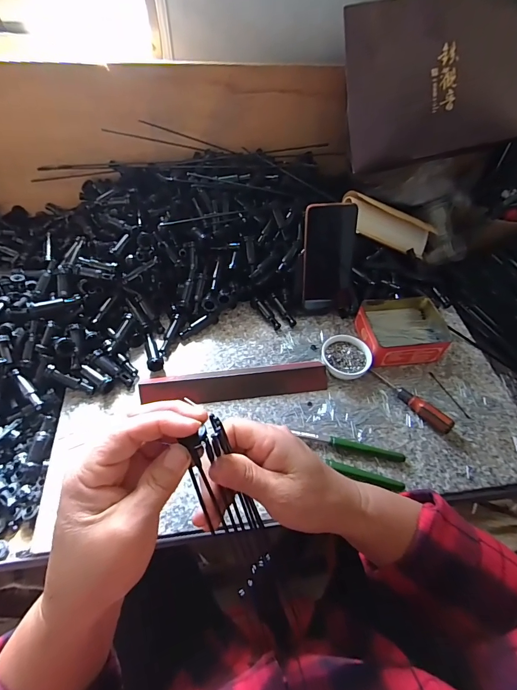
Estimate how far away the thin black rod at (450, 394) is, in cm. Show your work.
Edge pixels: (429, 372), (470, 419)
Actual size ≈ 9.2 cm
Size in the image = √((470 - 429)² + (419 - 372)²) = 62 px
Focal length ≈ 360 px
Distance from the camera = focal length · actual size / size in the image = 360 · 9.2 / 62 = 53.4 cm
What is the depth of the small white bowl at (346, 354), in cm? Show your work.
Edge pixels: (320, 357), (372, 357)
Actual size ≈ 7.8 cm
Size in the image = 372 - 320 = 52 px
Distance from the camera = focal length · actual size / size in the image = 360 · 7.8 / 52 = 54.0 cm
